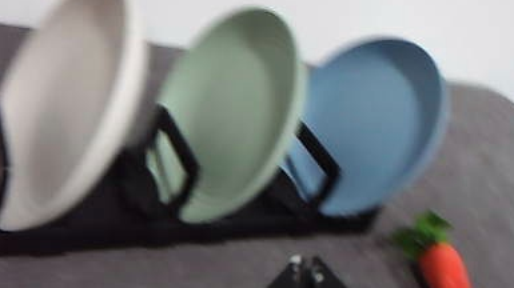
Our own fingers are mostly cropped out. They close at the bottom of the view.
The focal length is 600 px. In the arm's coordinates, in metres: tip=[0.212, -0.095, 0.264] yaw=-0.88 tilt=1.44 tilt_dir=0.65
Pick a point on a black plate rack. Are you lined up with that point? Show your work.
Black plate rack: at (123, 214)
Going straight down, the gripper lands: below the picture
Gap right in the picture ≈ -0.084 m
Gap up in the picture ≈ 0.330 m
Picture right, in the arm's axes = (cos(yaw), sin(yaw)) = (cos(-0.88), sin(-0.88)) = (0.637, -0.771)
Picture up, in the arm's axes = (-sin(yaw), cos(yaw)) = (0.771, 0.637)
Move = gap right * picture right + gap up * picture up = -0.084 * (0.637, -0.771) + 0.330 * (0.771, 0.637) = (0.201, 0.275) m
Target = tip + move = (0.212, -0.095) + (0.201, 0.275) = (0.413, 0.180) m
Distance to move = sqrt(0.201^2 + 0.275^2) = 0.341 m
Lined up (within 0.02 m)? 0.341 >= 0.02, so no
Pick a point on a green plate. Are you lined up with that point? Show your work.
Green plate: at (232, 94)
Going straight down, the gripper lands: below the picture
Gap right in the picture ≈ -0.024 m
Gap up in the picture ≈ 0.417 m
Picture right, in the arm's axes = (cos(yaw), sin(yaw)) = (cos(-0.88), sin(-0.88)) = (0.637, -0.771)
Picture up, in the arm's axes = (-sin(yaw), cos(yaw)) = (0.771, 0.637)
Move = gap right * picture right + gap up * picture up = -0.024 * (0.637, -0.771) + 0.417 * (0.771, 0.637) = (0.306, 0.284) m
Target = tip + move = (0.212, -0.095) + (0.306, 0.284) = (0.518, 0.189) m
Distance to move = sqrt(0.306^2 + 0.284^2) = 0.417 m
Lined up (within 0.02 m)? 0.417 >= 0.02, so no
